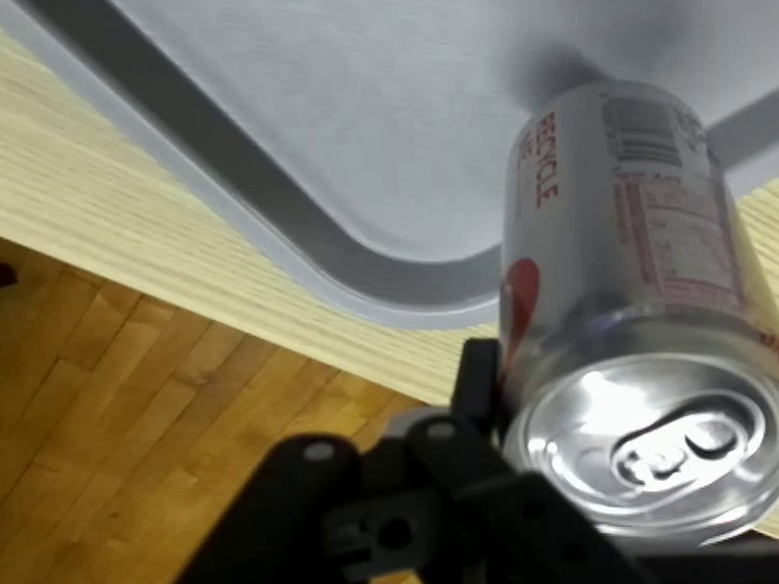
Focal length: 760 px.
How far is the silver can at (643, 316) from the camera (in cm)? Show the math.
Physical size ≈ 5.5 cm
Edge pixels: (500, 376), (760, 269)
Apparent size = √((760 − 500)² + (376 − 269)²) = 281 px
Depth = focal length × physical size ÷ apparent size = 760 × 5.5 ÷ 281 = 14.9 cm
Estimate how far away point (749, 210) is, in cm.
27.0
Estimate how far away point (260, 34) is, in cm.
22.0
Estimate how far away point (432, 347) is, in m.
0.309
